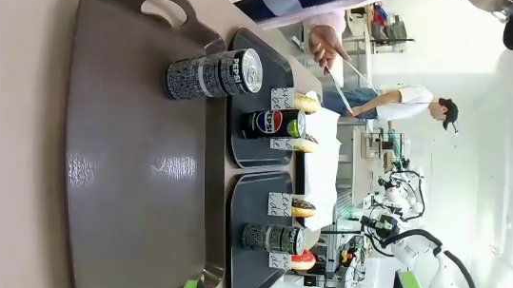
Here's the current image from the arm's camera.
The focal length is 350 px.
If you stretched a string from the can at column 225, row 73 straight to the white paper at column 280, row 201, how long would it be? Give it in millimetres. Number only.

434

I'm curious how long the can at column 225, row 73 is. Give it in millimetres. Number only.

122

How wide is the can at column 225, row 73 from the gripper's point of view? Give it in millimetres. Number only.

49

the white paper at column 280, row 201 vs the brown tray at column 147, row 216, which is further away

white paper

